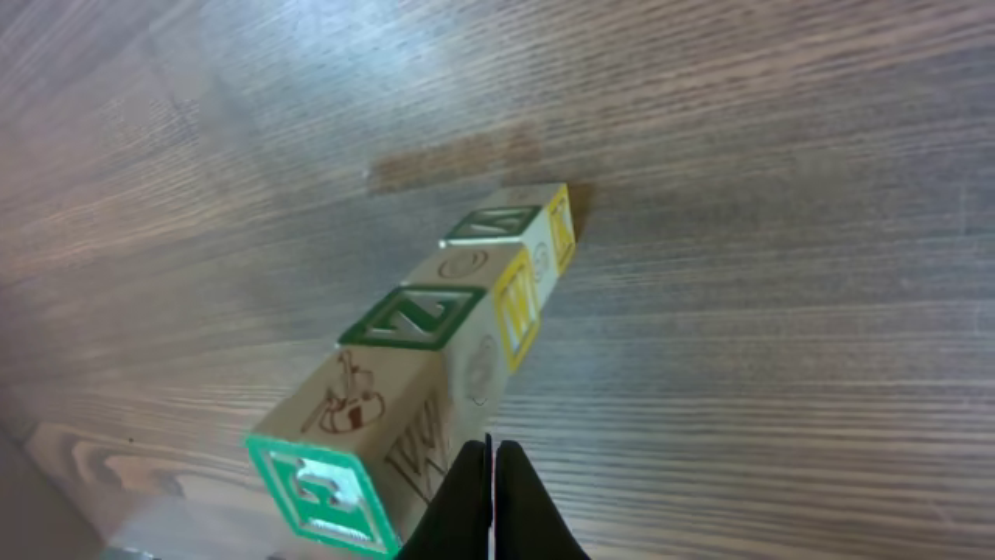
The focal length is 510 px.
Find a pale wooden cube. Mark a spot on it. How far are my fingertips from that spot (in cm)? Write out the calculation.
Where the fingertips would meet: at (491, 464), depth ≈ 9.5 cm
Pale wooden cube: at (523, 215), depth ≈ 17.8 cm
Ahead = object depth - fingertip depth = 17.8 - 9.5 = 8.3 cm
Right of the fingertips ≈ 1.1 cm
Down from the fingertips ≈ -5.7 cm
Total distance = √(ahead² + right² + down²) = √(8.3² + 1.1² + (-5.7)²) = 10.1 cm
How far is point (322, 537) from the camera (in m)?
0.102
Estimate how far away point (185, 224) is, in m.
0.313
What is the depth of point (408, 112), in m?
0.220
